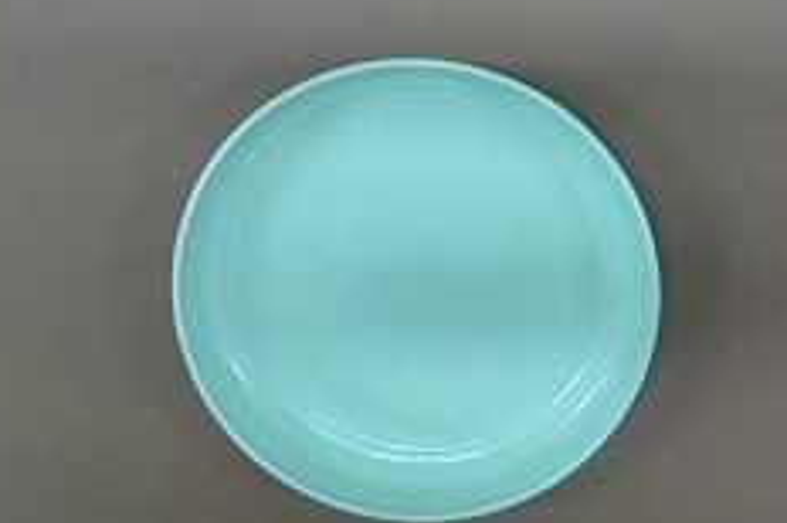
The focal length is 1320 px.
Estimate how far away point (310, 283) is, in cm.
55.1
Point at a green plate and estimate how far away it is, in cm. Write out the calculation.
Location: (412, 246)
Opposite edges: (248, 121), (586, 460)
Apparent size = √((586 − 248)² + (460 − 121)²) = 479 px
Physical size ≈ 19.7 cm
Distance from the camera = focal length × physical size ÷ apparent size = 1320 × 19.7 ÷ 479 = 54.3 cm
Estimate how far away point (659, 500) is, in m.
0.578
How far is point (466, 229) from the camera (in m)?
0.547
